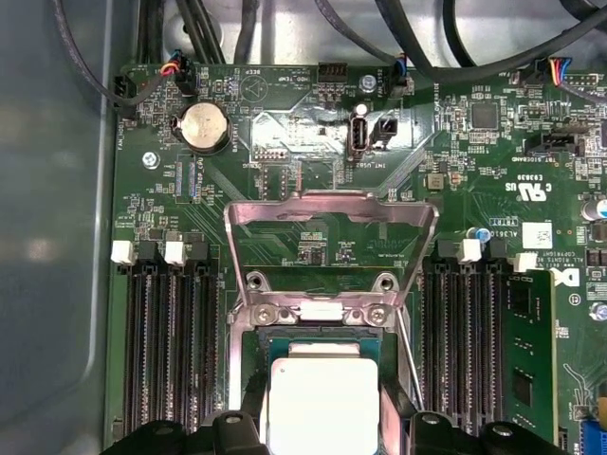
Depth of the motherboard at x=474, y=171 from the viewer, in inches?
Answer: The motherboard at x=474, y=171 sits about 6.5 in away.
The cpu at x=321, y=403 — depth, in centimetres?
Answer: That's 14.7 cm.
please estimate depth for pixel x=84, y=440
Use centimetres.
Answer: It's about 14.9 cm away.
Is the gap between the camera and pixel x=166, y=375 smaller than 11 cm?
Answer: no
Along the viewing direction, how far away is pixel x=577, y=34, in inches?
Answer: 6.1 in from the camera.
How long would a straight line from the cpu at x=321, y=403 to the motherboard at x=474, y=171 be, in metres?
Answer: approx 0.118 m
